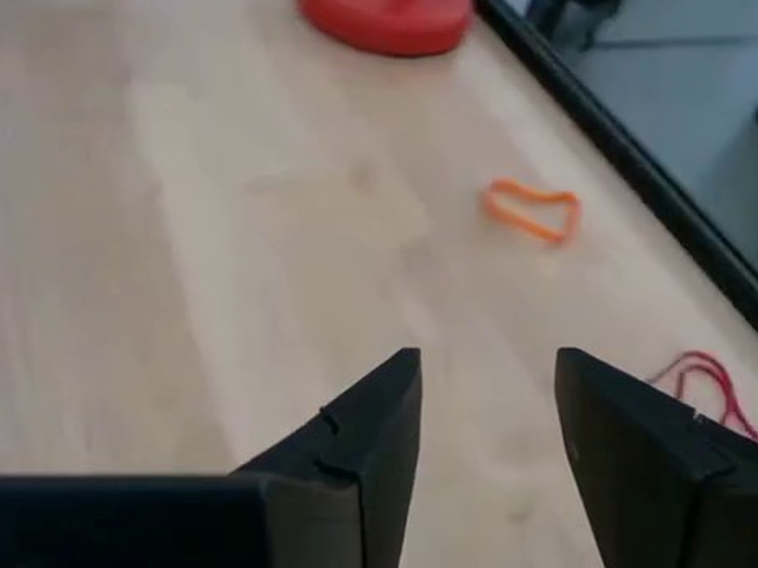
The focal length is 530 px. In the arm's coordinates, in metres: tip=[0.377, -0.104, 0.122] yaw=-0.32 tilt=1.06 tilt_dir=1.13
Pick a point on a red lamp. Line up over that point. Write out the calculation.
Red lamp: at (391, 17)
Spot straight below the gripper: (395, 527)
Gap right in the picture: about -0.025 m
Gap up in the picture: about 0.343 m
Picture right, in the arm's axes = (cos(yaw), sin(yaw)) = (cos(-0.32), sin(-0.32)) = (0.949, -0.315)
Picture up, in the arm's axes = (-sin(yaw), cos(yaw)) = (0.315, 0.949)
Move = gap right * picture right + gap up * picture up = -0.025 * (0.949, -0.315) + 0.343 * (0.315, 0.949) = (0.084, 0.333) m
New position = tip + move = (0.377, -0.104) + (0.084, 0.333) = (0.461, 0.229) m
Distance to move = sqrt(0.084^2 + 0.333^2) = 0.343 m
Already lined up (within 0.02 m)? 0.343 >= 0.02, so no
